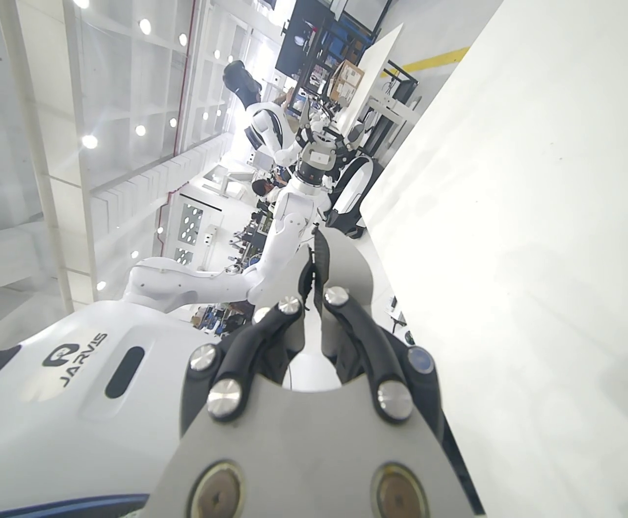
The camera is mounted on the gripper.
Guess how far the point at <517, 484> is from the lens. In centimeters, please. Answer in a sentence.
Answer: From the lens, the point at <517, 484> is about 18.3 cm away.
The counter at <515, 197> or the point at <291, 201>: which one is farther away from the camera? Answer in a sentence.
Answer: Of the counter at <515, 197> and the point at <291, 201>, the one sitting further away is the point at <291, 201>.
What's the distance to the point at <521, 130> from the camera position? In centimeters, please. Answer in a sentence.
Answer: The z-distance from the camera to the point at <521, 130> is 30.1 cm.
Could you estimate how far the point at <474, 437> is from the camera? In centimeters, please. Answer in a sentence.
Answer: The camera is separated from the point at <474, 437> by 22.2 cm.
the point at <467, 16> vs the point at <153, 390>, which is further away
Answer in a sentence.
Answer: When the point at <467, 16> and the point at <153, 390> are compared by camera distance, the farther is the point at <467, 16>.
